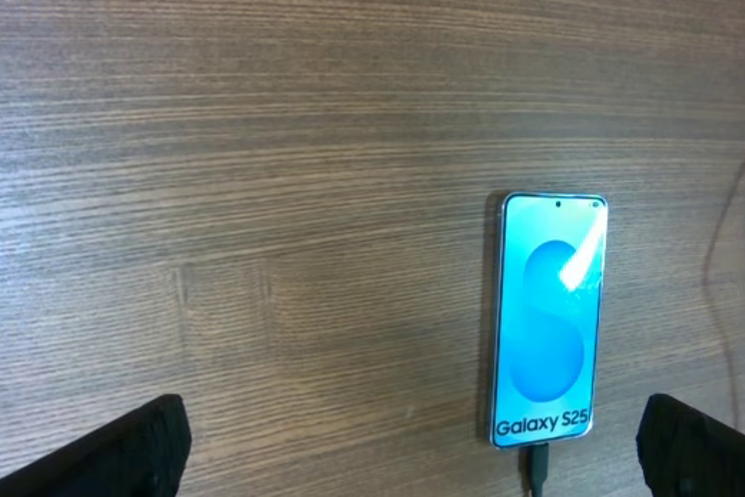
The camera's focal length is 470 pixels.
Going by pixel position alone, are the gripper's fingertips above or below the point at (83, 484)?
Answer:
The gripper's fingertips appear above the point at (83, 484) in the camera image.
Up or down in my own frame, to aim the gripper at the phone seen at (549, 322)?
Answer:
Move the gripper down.
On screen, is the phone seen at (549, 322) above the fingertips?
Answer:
Yes.
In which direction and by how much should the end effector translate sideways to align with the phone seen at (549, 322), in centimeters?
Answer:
Should be 7.6 centimeters to the right.
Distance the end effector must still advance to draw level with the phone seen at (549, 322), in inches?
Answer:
It's 6.0 inches.
